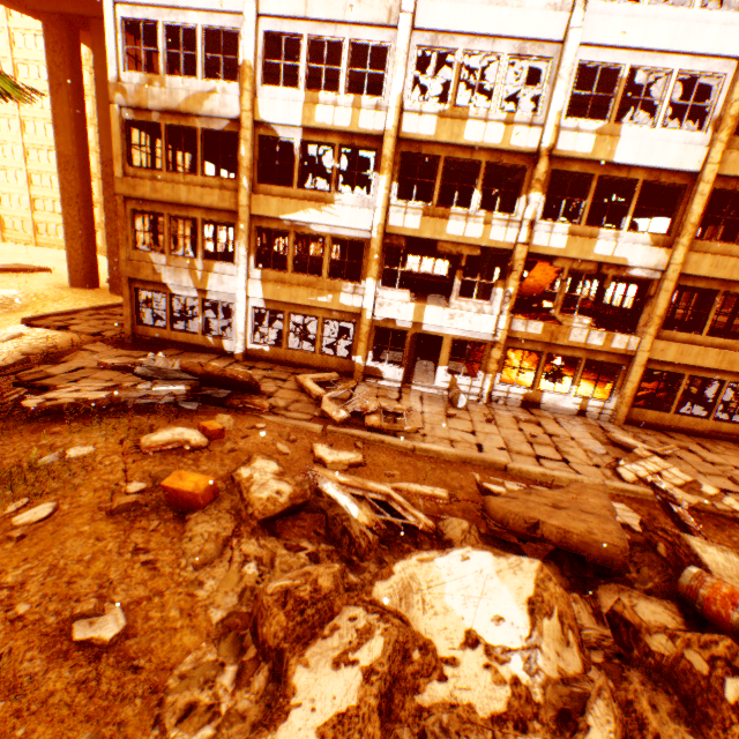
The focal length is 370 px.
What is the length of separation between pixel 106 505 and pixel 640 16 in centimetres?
1786

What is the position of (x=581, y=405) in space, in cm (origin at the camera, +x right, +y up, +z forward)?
(814, -140, 1420)

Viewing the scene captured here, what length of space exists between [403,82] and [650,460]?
13775 mm

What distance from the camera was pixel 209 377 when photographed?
9891 millimetres

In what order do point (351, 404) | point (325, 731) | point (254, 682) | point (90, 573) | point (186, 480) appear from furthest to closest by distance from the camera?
1. point (351, 404)
2. point (186, 480)
3. point (90, 573)
4. point (254, 682)
5. point (325, 731)

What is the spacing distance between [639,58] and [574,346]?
888cm

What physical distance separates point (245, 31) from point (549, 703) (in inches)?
676

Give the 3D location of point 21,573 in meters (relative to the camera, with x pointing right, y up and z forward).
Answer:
(-3.88, -2.27, 4.11)

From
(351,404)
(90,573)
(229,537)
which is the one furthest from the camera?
(351,404)

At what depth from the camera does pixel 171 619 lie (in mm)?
3922

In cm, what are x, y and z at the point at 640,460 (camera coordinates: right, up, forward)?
(785, -263, 1071)

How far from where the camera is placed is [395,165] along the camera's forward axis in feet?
41.6

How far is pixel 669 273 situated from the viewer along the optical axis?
1238cm

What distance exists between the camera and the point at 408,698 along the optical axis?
2986mm

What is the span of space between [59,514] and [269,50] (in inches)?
685

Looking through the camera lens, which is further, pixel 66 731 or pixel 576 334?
pixel 576 334

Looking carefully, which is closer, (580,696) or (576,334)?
(580,696)

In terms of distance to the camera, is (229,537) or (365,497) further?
(365,497)

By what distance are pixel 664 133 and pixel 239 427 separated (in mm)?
15361

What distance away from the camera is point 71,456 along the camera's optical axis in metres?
6.66

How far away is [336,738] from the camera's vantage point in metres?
2.65

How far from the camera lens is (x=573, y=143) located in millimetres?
11758

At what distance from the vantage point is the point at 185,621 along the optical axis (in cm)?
395
